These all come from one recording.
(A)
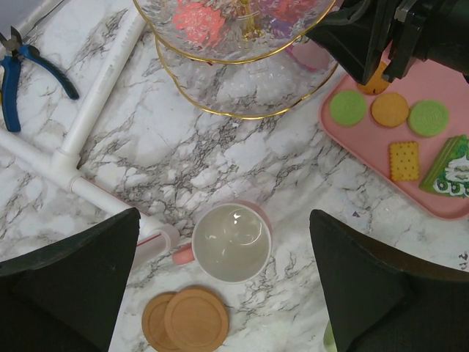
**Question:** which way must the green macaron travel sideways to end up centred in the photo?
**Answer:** Left.

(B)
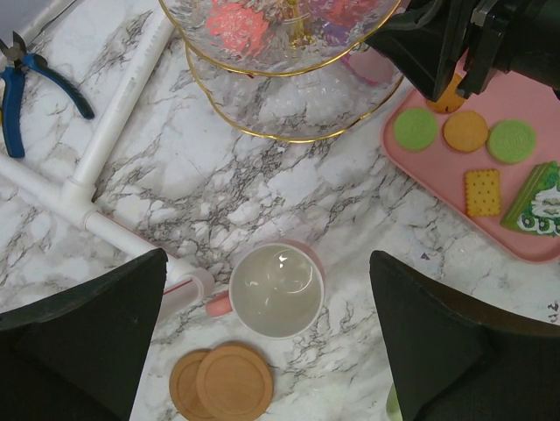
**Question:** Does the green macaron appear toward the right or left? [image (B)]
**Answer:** Right.

